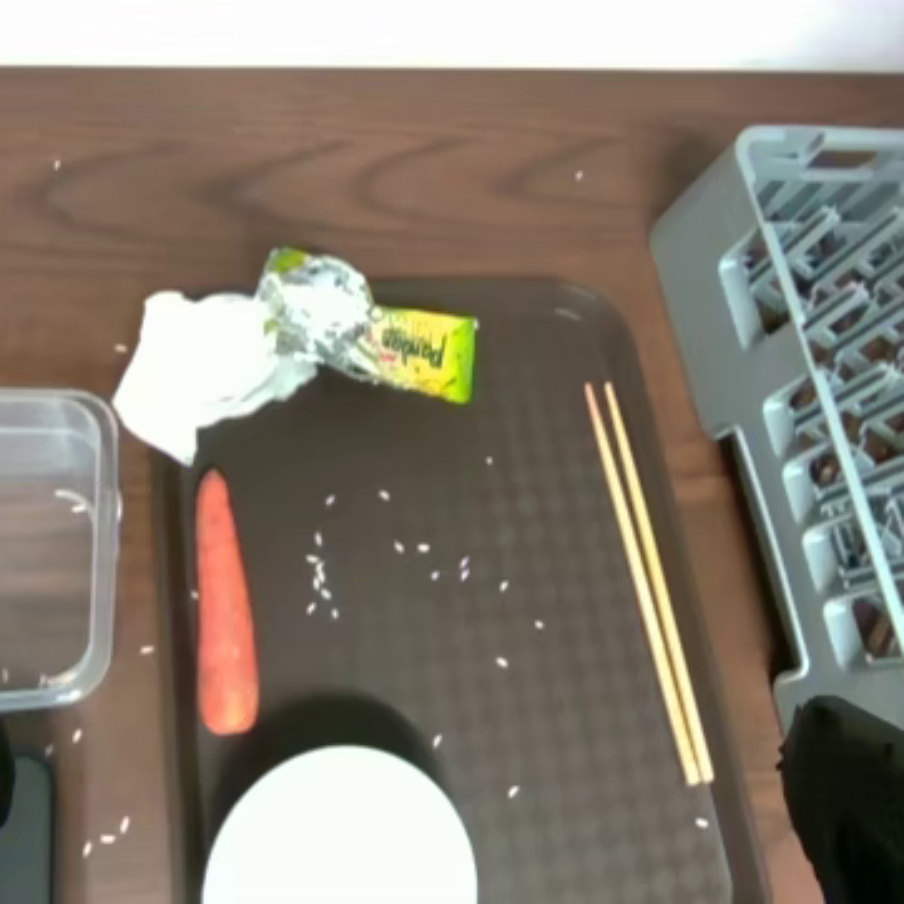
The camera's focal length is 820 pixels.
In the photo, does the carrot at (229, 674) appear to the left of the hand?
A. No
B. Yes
B

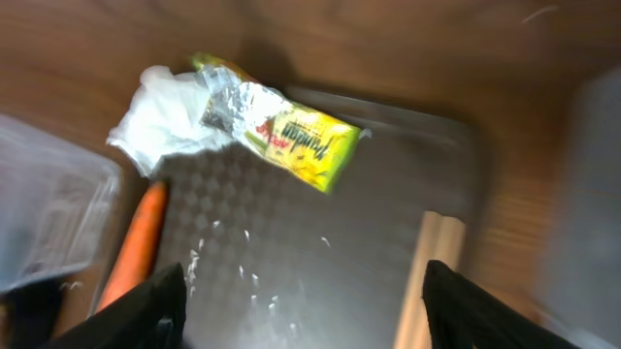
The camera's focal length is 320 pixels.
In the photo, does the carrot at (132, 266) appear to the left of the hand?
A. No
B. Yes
B

